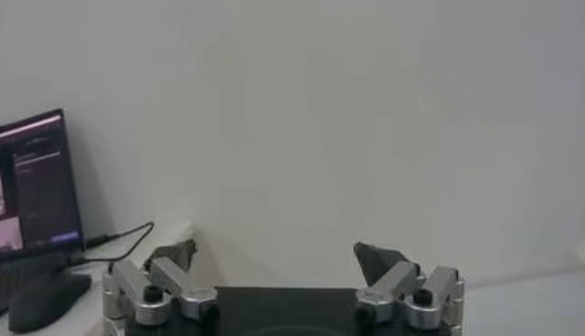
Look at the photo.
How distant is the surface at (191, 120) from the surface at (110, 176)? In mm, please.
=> 190 millimeters.
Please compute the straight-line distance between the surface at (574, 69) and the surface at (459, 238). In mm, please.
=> 296 millimeters.
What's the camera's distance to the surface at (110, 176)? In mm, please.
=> 726 millimeters.
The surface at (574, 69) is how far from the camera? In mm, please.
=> 609 millimeters.
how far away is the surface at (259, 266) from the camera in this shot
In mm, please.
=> 721 millimeters.
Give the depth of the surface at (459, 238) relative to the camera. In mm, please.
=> 671 millimeters.
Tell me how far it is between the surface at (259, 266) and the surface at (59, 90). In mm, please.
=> 483 millimeters.
